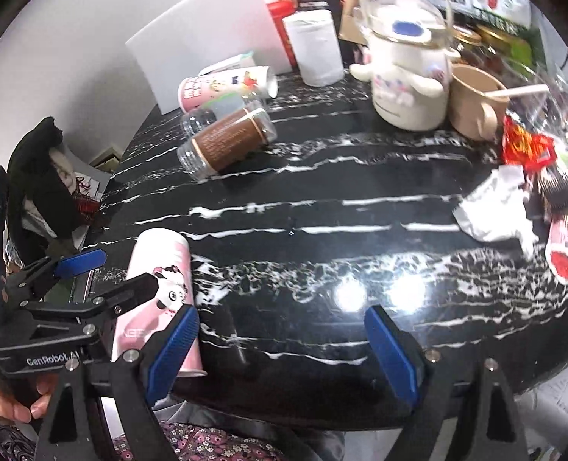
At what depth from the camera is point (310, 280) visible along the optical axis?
198 mm

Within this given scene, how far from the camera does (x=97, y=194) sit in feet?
2.605

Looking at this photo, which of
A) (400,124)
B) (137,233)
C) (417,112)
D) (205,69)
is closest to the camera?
(417,112)

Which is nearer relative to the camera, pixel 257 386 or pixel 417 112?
pixel 257 386

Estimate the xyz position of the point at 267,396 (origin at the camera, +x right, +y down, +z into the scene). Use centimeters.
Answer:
(-1.3, 14.0, 16.0)

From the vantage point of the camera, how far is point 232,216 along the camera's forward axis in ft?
0.843

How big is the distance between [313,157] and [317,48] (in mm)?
199

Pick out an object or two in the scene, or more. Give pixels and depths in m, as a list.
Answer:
- cup (176, 288): 0.180 m

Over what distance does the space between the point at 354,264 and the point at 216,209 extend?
0.170 m

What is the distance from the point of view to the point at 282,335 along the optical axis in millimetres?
182

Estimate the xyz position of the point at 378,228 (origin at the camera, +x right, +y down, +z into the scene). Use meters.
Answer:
(0.086, -0.002, 0.200)

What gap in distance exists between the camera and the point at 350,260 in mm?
195

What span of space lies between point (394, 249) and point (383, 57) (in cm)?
18.9

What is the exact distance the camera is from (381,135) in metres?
0.250

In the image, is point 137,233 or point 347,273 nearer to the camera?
point 347,273

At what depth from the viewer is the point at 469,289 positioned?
0.148 meters

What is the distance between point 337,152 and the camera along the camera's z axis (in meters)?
0.256

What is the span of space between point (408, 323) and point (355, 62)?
43.5 centimetres
